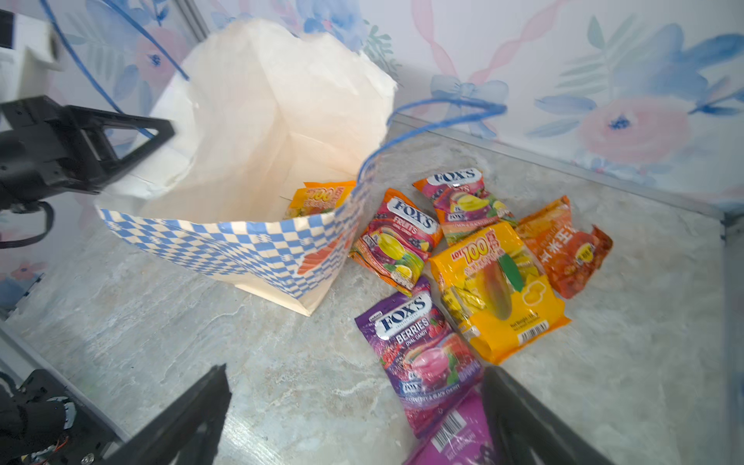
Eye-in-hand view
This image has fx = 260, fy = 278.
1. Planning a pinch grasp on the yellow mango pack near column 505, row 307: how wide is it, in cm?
about 14.4 cm
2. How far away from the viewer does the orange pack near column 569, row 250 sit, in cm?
about 37.7 cm
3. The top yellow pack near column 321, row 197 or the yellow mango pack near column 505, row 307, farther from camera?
the top yellow pack
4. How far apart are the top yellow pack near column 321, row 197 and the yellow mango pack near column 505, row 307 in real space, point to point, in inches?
about 12.8 in
